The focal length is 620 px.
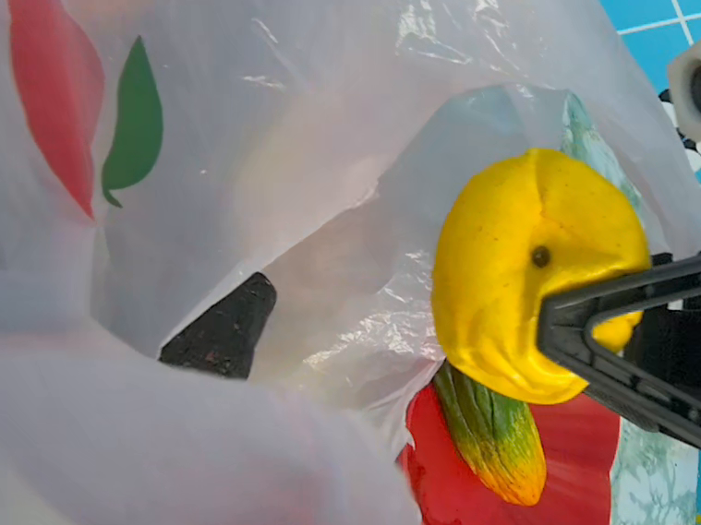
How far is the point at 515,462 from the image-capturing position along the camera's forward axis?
14.69 inches

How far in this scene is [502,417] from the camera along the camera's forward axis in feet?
1.198

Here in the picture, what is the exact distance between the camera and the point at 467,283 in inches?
7.31

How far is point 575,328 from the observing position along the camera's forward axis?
0.169 m

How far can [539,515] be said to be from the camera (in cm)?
43.8

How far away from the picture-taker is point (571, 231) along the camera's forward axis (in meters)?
0.180

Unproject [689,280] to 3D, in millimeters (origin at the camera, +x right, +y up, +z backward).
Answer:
(98, -5, -165)

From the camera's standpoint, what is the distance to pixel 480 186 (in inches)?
7.53

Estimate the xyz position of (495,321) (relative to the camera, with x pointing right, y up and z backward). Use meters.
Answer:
(0.045, -0.016, -0.181)

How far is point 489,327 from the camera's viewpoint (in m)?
0.182

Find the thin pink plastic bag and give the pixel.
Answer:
(350, 28)
